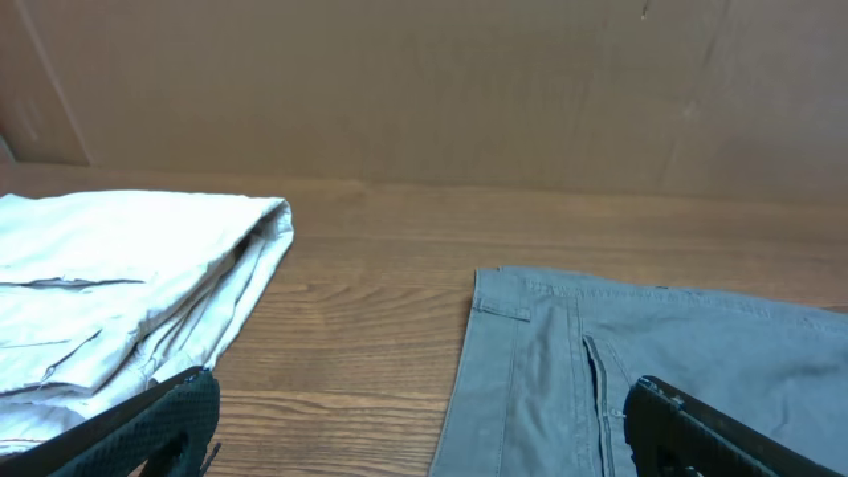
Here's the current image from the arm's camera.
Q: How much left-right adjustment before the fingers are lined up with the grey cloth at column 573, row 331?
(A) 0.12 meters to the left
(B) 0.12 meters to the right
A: B
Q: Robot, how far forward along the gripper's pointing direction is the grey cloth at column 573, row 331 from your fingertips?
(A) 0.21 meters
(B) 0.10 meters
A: A
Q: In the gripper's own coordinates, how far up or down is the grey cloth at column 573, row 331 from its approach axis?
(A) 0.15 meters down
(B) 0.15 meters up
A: A
